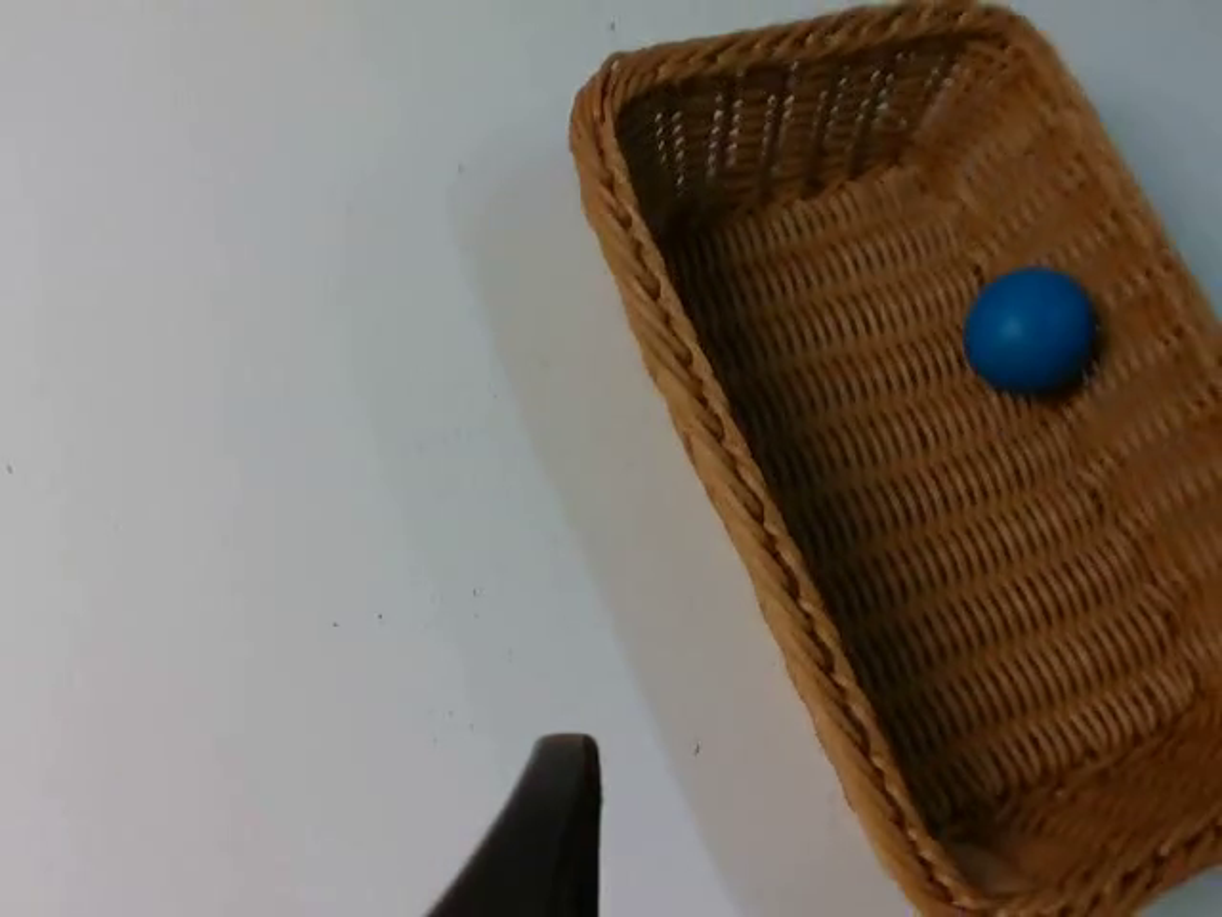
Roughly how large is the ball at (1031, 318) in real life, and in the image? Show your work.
Physical size ≈ 4.6 cm
Edge pixels: (1031, 268), (1031, 396)
Size in pixels = 396 - 268 = 128 px
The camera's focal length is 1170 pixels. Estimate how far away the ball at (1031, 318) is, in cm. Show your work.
Distance from the camera = focal length * physical size / size in pixels = 1170 * 4.6 / 128 = 42.0 cm
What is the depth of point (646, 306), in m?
0.360
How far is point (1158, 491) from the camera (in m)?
0.420
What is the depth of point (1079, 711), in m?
0.398
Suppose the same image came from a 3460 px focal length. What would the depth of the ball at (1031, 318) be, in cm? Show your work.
Distance from the camera = focal length * physical size / size in pixels = 3460 * 4.6 / 128 = 124.3 cm
